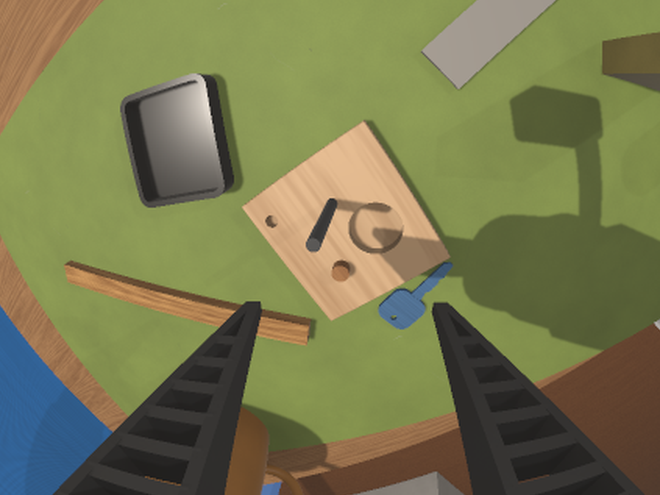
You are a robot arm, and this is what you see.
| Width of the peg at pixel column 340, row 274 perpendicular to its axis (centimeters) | 1.0 |
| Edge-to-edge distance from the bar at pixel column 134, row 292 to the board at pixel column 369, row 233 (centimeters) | 1.5 |
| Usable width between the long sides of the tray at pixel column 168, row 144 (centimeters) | 5.3 |
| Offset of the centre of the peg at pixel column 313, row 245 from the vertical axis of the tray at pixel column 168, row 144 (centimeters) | 9.6 |
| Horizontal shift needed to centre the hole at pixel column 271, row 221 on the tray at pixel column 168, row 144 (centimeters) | 7.3 |
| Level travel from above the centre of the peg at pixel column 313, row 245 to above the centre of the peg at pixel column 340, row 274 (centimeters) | 3.7 |
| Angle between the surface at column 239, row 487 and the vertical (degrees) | 1 |
